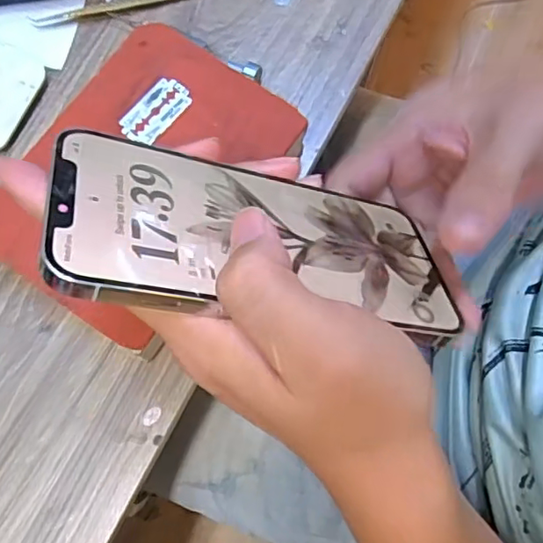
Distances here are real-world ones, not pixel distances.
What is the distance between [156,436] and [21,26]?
0.887ft

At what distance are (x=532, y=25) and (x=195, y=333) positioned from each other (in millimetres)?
1378

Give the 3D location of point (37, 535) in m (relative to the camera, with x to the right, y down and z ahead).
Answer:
(-0.123, 0.139, 0.307)

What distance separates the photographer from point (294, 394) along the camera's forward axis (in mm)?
178

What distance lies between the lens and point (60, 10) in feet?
1.228

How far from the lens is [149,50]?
0.333 meters

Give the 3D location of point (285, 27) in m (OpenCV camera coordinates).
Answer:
(0.010, -0.161, 0.383)

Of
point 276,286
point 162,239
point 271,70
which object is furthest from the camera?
point 271,70

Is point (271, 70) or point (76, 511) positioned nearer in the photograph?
point (76, 511)

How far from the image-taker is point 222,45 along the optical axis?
38.0cm

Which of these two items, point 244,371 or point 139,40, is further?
point 139,40

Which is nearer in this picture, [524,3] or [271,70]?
[271,70]

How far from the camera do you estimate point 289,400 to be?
7.07 inches

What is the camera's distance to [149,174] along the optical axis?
0.701 ft

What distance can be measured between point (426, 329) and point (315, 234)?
2.22 inches

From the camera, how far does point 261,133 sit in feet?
1.071

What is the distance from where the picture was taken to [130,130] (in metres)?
0.320

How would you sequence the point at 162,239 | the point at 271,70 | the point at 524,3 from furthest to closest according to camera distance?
the point at 524,3, the point at 271,70, the point at 162,239

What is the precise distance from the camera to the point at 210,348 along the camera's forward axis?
187 millimetres

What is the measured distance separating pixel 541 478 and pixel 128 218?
11.00 inches

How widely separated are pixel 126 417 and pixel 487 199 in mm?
217

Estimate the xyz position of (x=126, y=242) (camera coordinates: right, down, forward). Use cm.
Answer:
(-4.6, -0.9, 18.6)

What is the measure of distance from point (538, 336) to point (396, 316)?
183 millimetres
